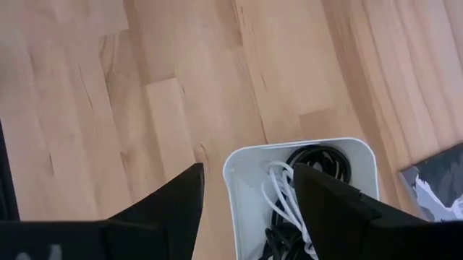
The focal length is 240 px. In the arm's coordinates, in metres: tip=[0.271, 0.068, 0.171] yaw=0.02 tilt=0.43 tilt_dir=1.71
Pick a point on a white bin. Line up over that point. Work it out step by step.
White bin: at (244, 174)
Where the gripper would land: (246, 156)
Gap right in the image: about -0.002 m
Gap up in the image: about -0.022 m
Image right, in the arm's axes = (cos(yaw), sin(yaw)) = (cos(0.02), sin(0.02)) = (1.000, 0.020)
Image up, in the arm's axes = (-sin(yaw), cos(yaw)) = (-0.020, 1.000)
Move = gap right * image right + gap up * image up = -0.002 * (1.000, 0.020) + (-0.022) * (-0.020, 1.000) = (-0.002, -0.022) m
Goal = tip + move = (0.271, 0.068) + (-0.002, -0.022) = (0.269, 0.046) m
Distance to move = sqrt((-0.002)^2 + (-0.022)^2) = 0.022 m
Lined up before moving (within 0.02 m)? 0.022 >= 0.02, so no
